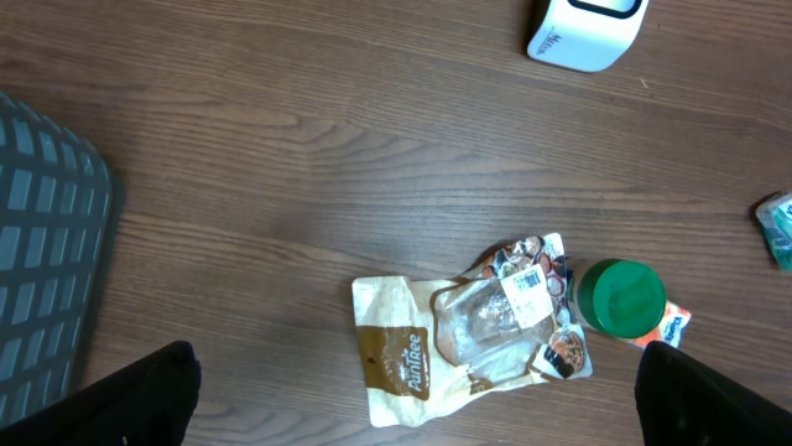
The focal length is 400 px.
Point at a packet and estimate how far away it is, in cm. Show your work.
Position in the image: (468, 336)
Opposite edges: (362, 358), (567, 309)
Apparent size = √((567 - 362)² + (358 - 309)²) = 211 px
Physical size ≈ 19.8 cm
Distance from the camera = focal length × physical size / apparent size = 400 × 19.8 / 211 = 37.5 cm
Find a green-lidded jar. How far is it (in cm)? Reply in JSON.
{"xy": [616, 290], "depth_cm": 33.3}
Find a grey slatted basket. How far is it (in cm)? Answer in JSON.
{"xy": [58, 183], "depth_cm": 27.2}
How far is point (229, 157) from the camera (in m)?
0.390
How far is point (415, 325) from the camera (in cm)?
35.3
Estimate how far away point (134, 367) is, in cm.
7.7
